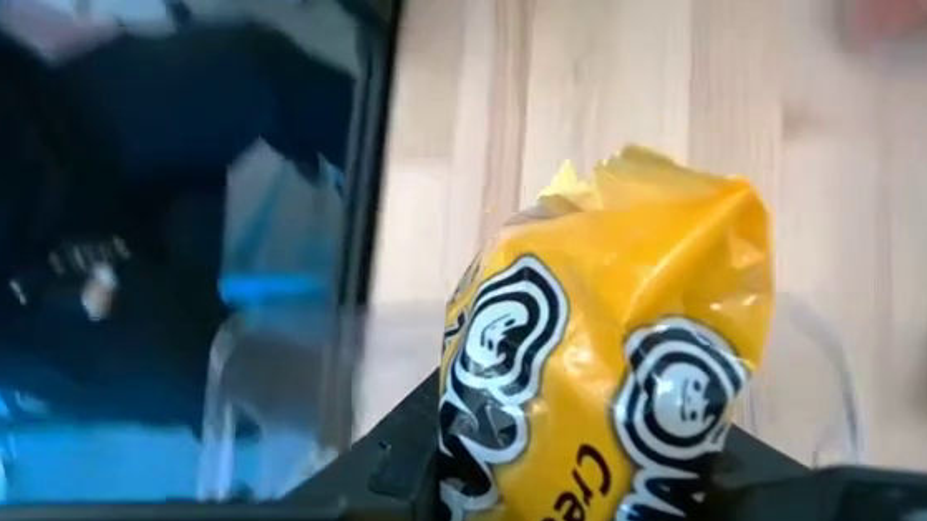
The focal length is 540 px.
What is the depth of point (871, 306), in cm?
24.0
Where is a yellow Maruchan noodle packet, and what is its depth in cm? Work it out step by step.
Location: (612, 299)
Edges: (441, 372), (750, 372)
Apparent size = 750 − 441 = 309 px
Actual size ≈ 3.8 cm
Depth = focal length × actual size ÷ apparent size = 540 × 3.8 ÷ 309 = 6.6 cm
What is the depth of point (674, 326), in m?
0.06
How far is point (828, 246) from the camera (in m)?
0.25
